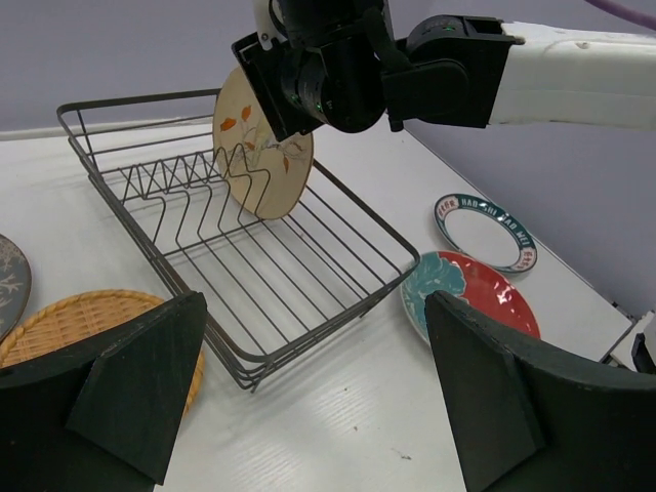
<question>fingertips to the woven orange plate at x=76, y=318, forward component along the gripper's pointing direction only?</question>
<answer>0.117 m</answer>
<question>Please report the left/right offset of the grey plate at x=14, y=267 from the gripper.</question>
<answer>left: 0.322 m</answer>
<question>Measure the sideways offset of the woven orange plate at x=76, y=318 from the jaws.</question>
<answer>left: 0.247 m</answer>
<question>tool tip to the tan plate at x=268, y=174, distance please</question>
<answer>0.412 m</answer>
<question>Along the direction of approach, how far does the grey plate at x=14, y=267 lie ahead of the tips?</question>
<answer>0.167 m</answer>
